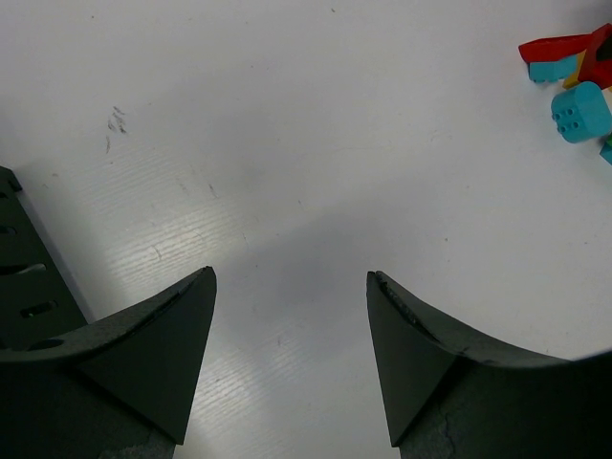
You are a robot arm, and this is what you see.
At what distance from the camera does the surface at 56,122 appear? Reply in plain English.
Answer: The depth is 33.0 centimetres.
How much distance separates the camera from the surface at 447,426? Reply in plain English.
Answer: It's roughly 7.0 centimetres from the lens.
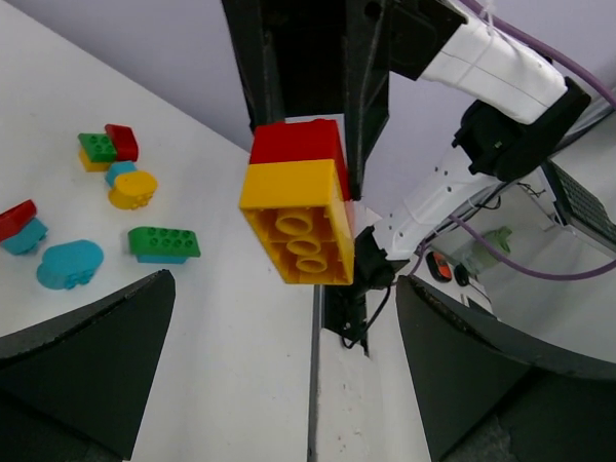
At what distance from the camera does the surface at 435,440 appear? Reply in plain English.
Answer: The depth is 10.9 centimetres.
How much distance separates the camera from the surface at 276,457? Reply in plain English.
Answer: It's roughly 47.2 centimetres from the lens.
